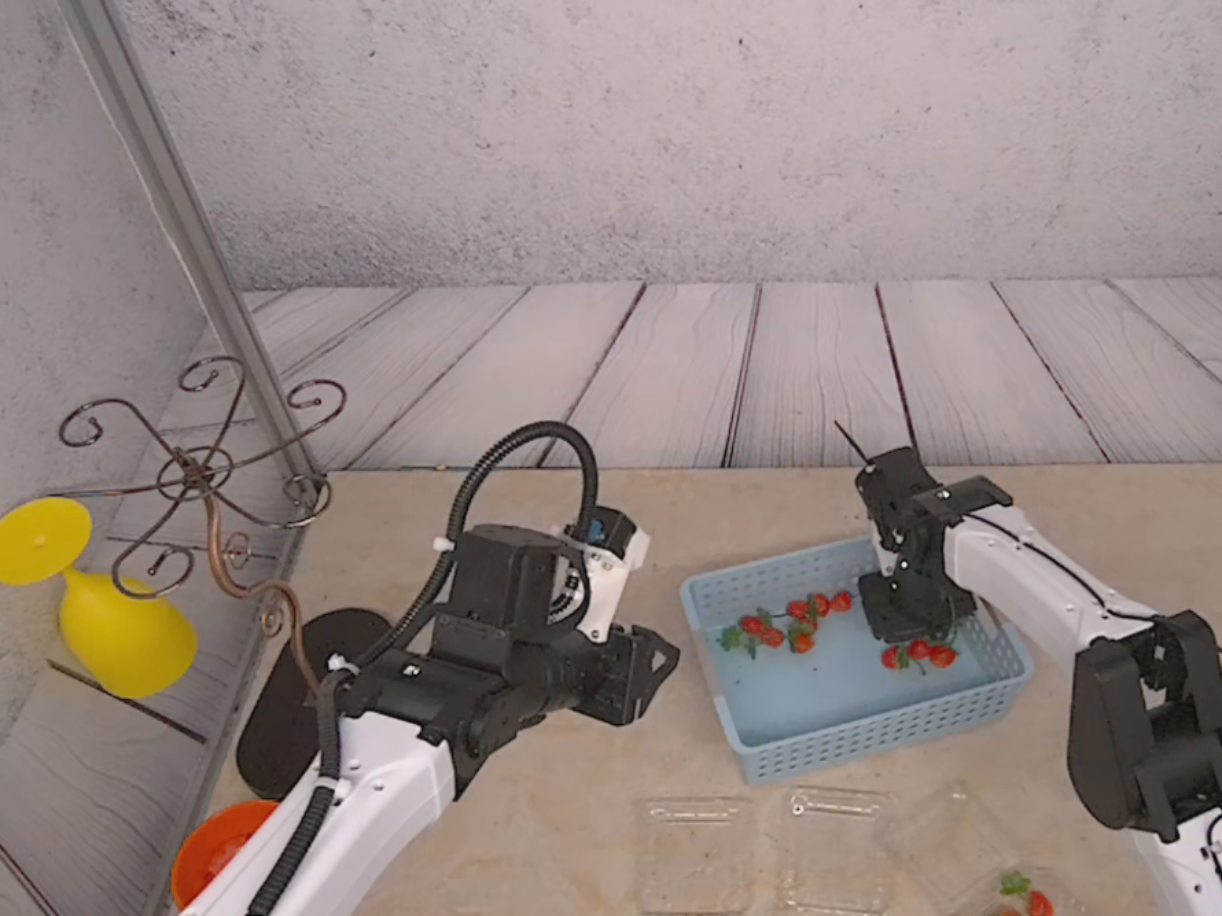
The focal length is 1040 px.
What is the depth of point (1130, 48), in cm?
90.2
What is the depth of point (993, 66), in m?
0.915
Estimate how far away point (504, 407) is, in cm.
119.8
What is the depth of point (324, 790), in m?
0.513
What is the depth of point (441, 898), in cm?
90.7
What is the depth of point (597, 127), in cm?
95.9
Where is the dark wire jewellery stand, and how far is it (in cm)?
(203, 466), 80.2 cm
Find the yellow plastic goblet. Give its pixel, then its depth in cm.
(127, 632), 79.3 cm
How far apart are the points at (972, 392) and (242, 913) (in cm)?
94.8
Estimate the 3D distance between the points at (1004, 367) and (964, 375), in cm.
4.5
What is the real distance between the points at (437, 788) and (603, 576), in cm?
22.5
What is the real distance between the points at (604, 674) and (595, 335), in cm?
51.6
